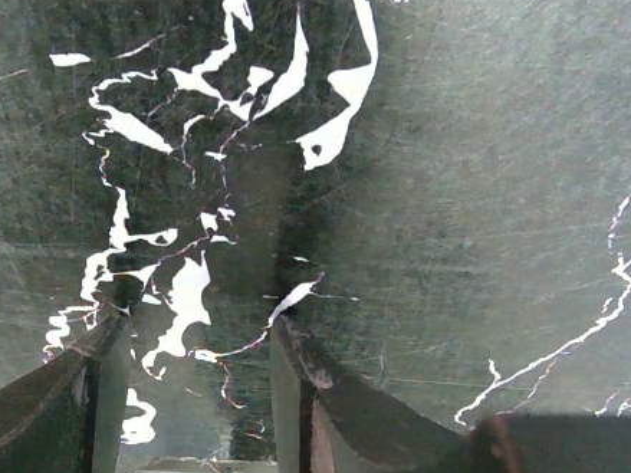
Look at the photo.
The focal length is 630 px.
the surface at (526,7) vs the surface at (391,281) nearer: The surface at (526,7)
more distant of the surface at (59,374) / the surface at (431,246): The surface at (431,246)
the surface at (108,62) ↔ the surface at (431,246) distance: 2.9 in
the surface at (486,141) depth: 4.5 in
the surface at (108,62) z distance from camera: 3.8 in
